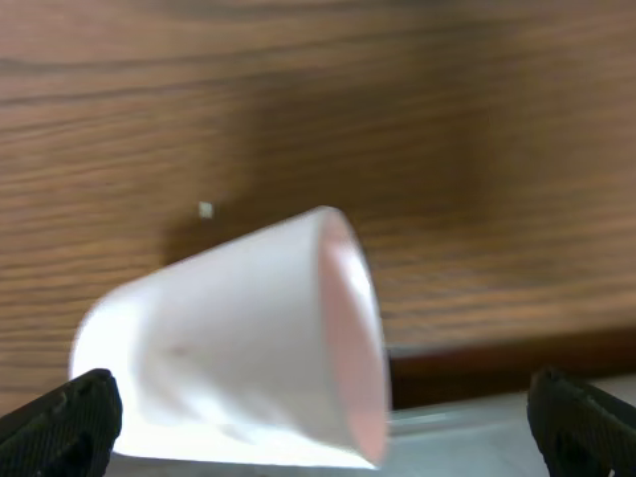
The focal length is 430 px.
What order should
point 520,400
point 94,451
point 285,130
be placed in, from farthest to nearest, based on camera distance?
point 285,130, point 520,400, point 94,451

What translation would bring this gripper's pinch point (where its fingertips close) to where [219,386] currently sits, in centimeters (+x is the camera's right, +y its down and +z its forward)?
(-2.5, 0.4, 1.5)

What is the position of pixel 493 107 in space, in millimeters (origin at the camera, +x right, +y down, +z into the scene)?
(67, -50, 163)

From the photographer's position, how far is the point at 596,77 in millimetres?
158

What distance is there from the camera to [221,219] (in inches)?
7.01

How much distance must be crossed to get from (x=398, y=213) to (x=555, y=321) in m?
0.070

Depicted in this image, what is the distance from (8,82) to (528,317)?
24.5cm

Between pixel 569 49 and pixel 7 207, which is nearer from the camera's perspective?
pixel 569 49

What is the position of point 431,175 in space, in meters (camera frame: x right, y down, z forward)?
(0.044, -0.024, 0.166)

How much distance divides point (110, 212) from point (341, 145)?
0.103 meters

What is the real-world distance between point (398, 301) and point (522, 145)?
7.5cm

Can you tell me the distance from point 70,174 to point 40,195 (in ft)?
0.057

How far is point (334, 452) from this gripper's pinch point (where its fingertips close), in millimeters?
24

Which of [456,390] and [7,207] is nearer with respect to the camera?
[456,390]

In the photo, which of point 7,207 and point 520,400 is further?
point 7,207

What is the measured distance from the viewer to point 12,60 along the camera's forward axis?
0.648ft

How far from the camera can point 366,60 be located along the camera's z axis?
0.172 meters

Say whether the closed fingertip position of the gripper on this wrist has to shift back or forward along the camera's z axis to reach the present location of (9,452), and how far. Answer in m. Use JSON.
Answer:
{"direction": "back", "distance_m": 0.032}

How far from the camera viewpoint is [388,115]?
0.557 feet

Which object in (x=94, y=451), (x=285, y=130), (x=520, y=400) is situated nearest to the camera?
(x=94, y=451)

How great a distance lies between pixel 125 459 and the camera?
0.174 m

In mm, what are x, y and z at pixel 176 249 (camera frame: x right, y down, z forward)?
(-59, 5, 180)

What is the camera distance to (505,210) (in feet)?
0.528

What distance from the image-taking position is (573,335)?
0.508 feet

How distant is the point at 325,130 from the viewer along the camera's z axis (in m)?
0.173

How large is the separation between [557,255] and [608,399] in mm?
93

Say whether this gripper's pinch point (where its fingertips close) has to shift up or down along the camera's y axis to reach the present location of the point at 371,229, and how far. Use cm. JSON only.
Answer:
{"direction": "up", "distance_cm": 3.7}
